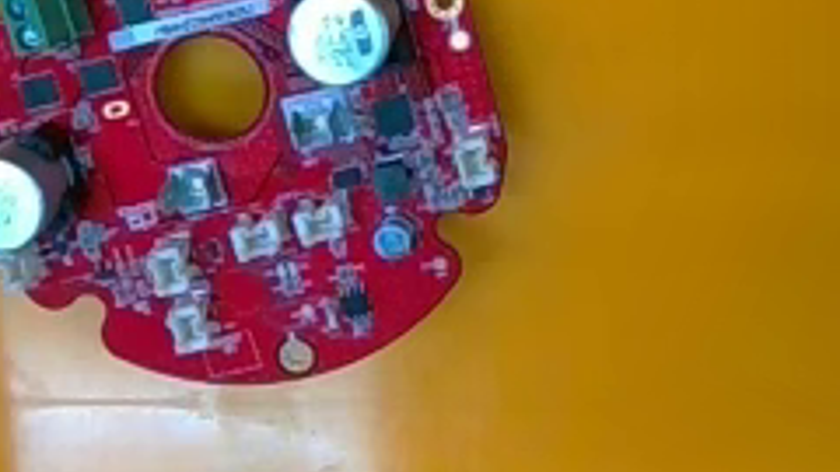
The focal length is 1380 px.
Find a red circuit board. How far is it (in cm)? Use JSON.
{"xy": [299, 242], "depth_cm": 23.6}
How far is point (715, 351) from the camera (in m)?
0.26
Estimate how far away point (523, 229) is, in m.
0.25
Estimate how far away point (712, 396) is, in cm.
26.8
